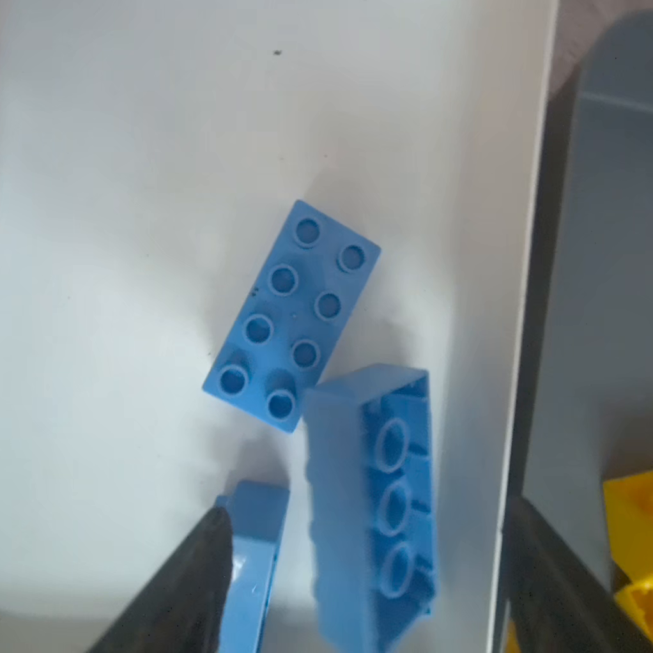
1. Does the end effector need a leftward or rightward shift to align with the white tray seen at (99,152)?
left
2. How far do you have to raise or lower the gripper, in its own frame, to point straight at the white tray seen at (99,152), in meters?
0.058 up
3. lateral delta fingertips to the blurred blue lego seen at (370,503)
(in meters)
0.002 to the right
